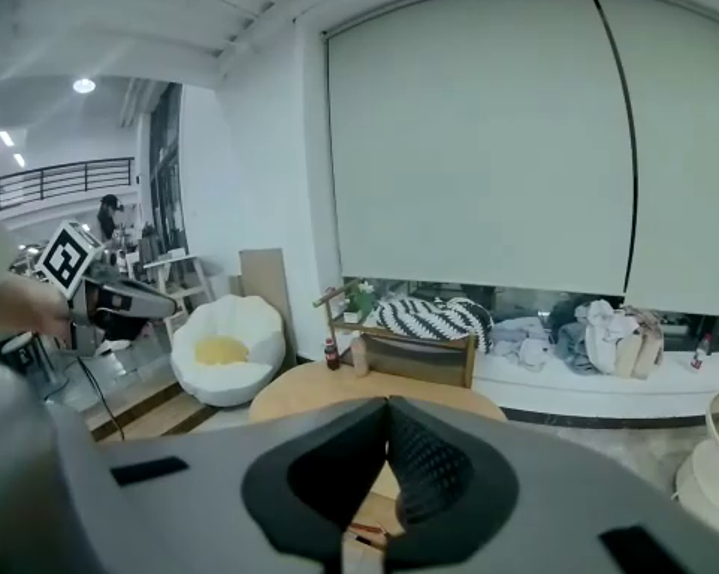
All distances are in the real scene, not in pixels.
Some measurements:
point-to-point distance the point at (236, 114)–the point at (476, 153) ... 1.9 m.
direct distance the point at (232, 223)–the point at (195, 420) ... 1.6 m.
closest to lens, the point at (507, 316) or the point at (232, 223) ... The point at (507, 316).
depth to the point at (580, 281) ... 0.8 m.
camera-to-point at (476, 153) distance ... 1.0 m.
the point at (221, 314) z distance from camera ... 1.8 m.
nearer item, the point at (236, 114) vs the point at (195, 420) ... The point at (195, 420).
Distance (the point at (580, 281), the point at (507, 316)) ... 0.5 m.
